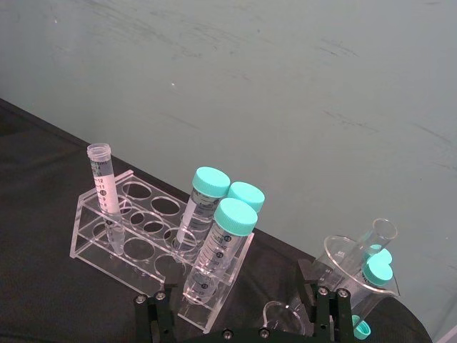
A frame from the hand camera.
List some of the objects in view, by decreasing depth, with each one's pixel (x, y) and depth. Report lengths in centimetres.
1. clear glass beaker: [276, 315]; 31.6 cm
2. teal plastic cap: [245, 192]; 25.9 cm
3. teal plastic cap: [209, 181]; 25.1 cm
4. centrifuge tube with teal cap: [210, 184]; 24.9 cm
5. centrifuge tube with teal cap: [99, 155]; 23.1 cm
6. teal plastic cap: [235, 216]; 21.8 cm
7. centrifuge tube with teal cap: [234, 219]; 21.5 cm

